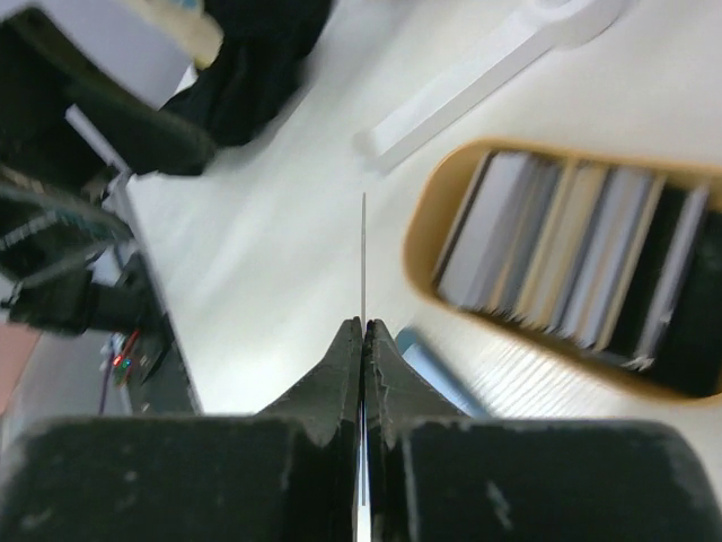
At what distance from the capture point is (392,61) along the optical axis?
42.1 centimetres

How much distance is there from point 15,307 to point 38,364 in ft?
1.570

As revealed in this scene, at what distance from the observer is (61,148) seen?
0.279 meters

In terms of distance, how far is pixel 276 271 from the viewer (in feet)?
1.521

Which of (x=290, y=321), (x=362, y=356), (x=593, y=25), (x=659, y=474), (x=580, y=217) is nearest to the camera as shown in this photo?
(x=659, y=474)

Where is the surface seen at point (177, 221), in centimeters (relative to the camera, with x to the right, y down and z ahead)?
(-23.8, -6.4, 63.8)

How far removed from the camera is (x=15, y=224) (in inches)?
9.10

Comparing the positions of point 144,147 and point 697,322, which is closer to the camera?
point 697,322

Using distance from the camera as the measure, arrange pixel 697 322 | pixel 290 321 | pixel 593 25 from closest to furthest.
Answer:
1. pixel 697 322
2. pixel 593 25
3. pixel 290 321

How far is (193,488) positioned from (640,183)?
0.250 metres

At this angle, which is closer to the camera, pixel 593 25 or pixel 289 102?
pixel 593 25

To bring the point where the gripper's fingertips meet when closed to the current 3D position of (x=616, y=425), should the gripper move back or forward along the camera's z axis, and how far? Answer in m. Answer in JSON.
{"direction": "back", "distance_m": 0.116}

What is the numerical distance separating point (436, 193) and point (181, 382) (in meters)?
0.372

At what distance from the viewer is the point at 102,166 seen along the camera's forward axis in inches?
11.71

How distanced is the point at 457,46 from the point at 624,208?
0.681 feet

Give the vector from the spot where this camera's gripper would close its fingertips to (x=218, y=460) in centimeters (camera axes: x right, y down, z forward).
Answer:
(-1.0, -0.5, -11.7)

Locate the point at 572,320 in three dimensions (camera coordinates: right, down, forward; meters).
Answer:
(0.102, 0.024, 0.231)

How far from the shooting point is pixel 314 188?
1.490ft

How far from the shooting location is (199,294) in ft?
1.823

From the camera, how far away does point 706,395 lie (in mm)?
206

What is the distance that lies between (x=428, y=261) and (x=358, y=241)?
3.95 inches

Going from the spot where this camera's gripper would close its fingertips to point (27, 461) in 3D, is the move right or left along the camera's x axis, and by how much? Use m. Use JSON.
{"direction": "left", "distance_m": 0.023}

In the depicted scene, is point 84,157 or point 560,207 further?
point 84,157

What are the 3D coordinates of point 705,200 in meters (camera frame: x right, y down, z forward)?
(0.153, -0.031, 0.213)

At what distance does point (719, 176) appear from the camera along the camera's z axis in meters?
0.205

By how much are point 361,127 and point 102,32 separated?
0.489 meters

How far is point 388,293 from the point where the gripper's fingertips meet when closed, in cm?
21.2
